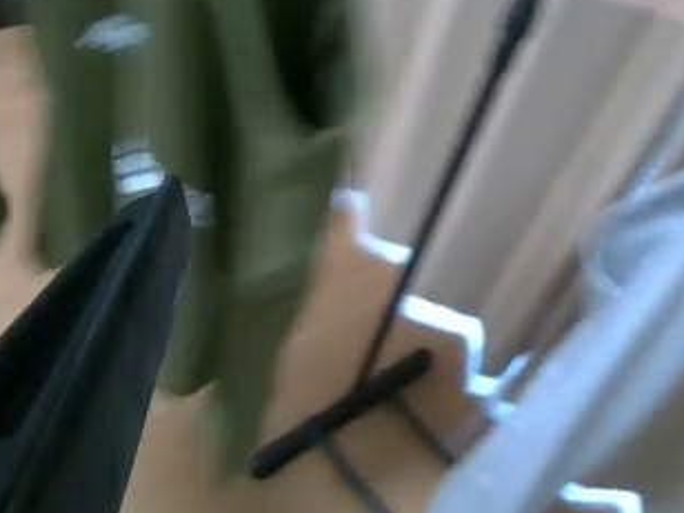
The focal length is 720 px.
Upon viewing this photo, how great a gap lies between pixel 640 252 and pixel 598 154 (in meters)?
0.478

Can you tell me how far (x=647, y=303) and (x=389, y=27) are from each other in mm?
851

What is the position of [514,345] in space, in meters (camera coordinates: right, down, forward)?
(0.313, 0.161, 1.290)

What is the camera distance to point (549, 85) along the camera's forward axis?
3.038 feet

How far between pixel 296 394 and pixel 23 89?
94.4cm

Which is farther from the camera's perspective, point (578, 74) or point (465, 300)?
point (465, 300)

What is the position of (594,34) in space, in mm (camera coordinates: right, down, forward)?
(302, -265, 839)

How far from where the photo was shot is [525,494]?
59.9 cm

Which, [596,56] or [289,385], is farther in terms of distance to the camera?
[289,385]

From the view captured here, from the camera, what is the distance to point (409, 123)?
1216mm

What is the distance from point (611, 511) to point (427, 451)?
331 mm

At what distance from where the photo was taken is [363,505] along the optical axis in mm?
1133

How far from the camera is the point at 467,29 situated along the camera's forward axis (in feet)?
3.424

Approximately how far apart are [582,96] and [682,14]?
0.555 feet

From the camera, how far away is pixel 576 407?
521mm

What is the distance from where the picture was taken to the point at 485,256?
3.981 ft

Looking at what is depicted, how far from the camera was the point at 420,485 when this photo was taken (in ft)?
3.851

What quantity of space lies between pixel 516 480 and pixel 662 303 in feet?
0.720

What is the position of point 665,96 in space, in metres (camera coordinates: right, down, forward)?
(0.381, -0.188, 0.819)

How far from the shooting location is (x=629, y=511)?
119.9cm

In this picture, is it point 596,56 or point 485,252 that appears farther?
point 485,252
